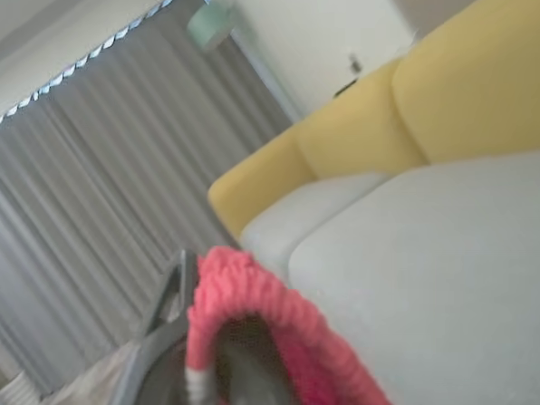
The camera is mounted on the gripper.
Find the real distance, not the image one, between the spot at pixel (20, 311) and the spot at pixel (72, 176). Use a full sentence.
A straight line from the spot at pixel (20, 311) to the spot at pixel (72, 176) would be 1.14 m long.
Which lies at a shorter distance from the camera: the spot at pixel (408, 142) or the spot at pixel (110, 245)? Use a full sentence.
The spot at pixel (408, 142) and the spot at pixel (110, 245) differ in depth, and the closer of them is the spot at pixel (408, 142).
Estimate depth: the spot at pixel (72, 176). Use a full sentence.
In camera coordinates, the spot at pixel (72, 176) has a depth of 3.29 m.
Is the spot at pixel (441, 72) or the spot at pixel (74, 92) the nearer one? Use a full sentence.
For the spot at pixel (441, 72) versus the spot at pixel (74, 92), closer to the camera is the spot at pixel (441, 72).
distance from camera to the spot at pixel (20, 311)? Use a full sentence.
The estimated depth of the spot at pixel (20, 311) from the camera is 3.18 m.
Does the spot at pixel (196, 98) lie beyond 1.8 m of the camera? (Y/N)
Y
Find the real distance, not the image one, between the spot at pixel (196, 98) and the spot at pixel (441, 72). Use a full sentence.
A string stretched from the spot at pixel (196, 98) to the spot at pixel (441, 72) would measure 2.48 m.
